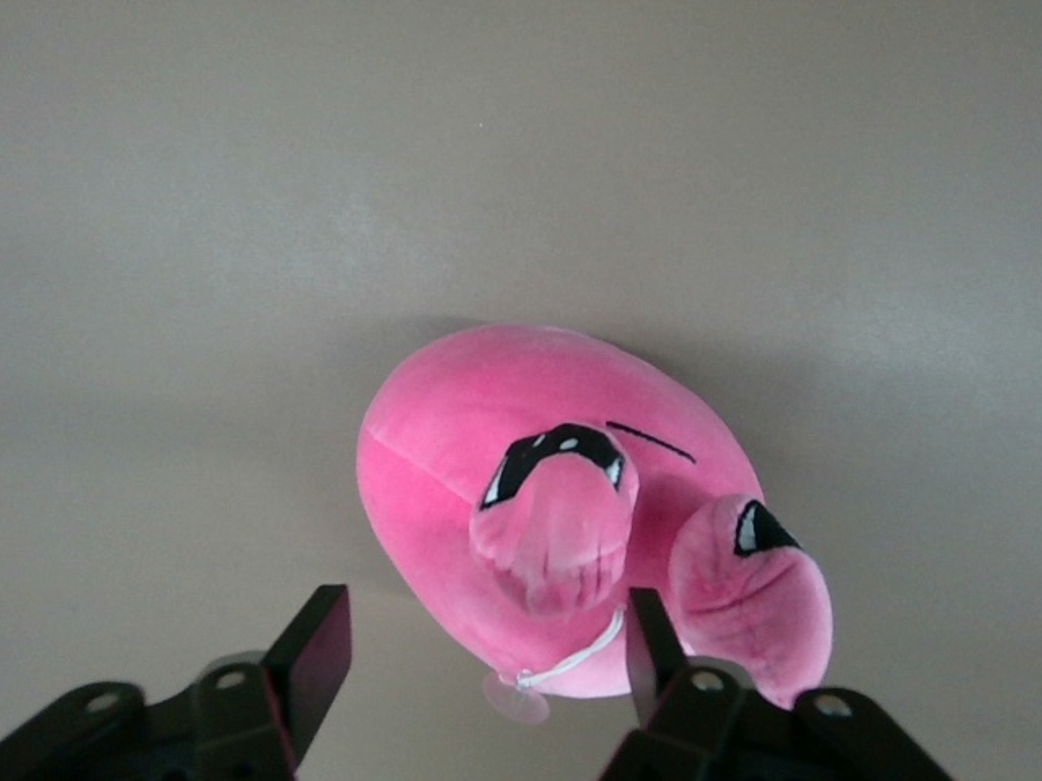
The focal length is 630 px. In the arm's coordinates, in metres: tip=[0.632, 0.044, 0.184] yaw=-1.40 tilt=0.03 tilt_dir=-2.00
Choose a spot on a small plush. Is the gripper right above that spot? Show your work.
Small plush: at (544, 475)
Going straight down, the gripper lands at: (499, 475)
Offset right in the picture ~ 0.016 m
Offset up in the picture ~ 0.041 m
Picture right, in the arm's axes = (cos(yaw), sin(yaw)) = (cos(-1.40), sin(-1.40)) = (0.170, -0.985)
Picture up, in the arm's axes = (-sin(yaw), cos(yaw)) = (0.985, 0.170)
Move = offset right * picture right + offset up * picture up = 0.016 * (0.170, -0.985) + 0.041 * (0.985, 0.170) = (0.043, -0.009) m
Target = tip + move = (0.632, 0.044) + (0.043, -0.009) = (0.675, 0.035) m
Distance to move = sqrt(0.043**2 + (-0.009)**2) = 0.044 m
Lined up (within 0.02 m)? 0.044 >= 0.02, so no
